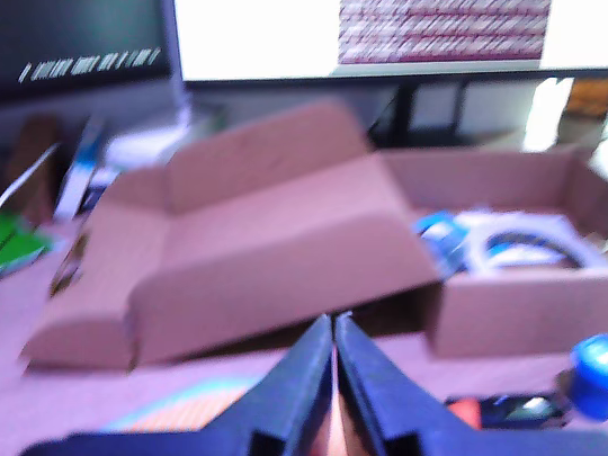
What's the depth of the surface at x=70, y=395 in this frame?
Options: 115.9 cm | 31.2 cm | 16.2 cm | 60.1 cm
31.2 cm
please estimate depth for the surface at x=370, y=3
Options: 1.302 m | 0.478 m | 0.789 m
0.478 m
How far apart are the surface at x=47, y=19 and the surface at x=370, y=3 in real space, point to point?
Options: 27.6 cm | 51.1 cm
27.6 cm
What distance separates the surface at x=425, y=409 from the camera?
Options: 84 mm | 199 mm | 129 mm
84 mm
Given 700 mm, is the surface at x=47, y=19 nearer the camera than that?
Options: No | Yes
Yes
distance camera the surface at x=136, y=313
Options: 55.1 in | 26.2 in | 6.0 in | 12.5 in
12.5 in
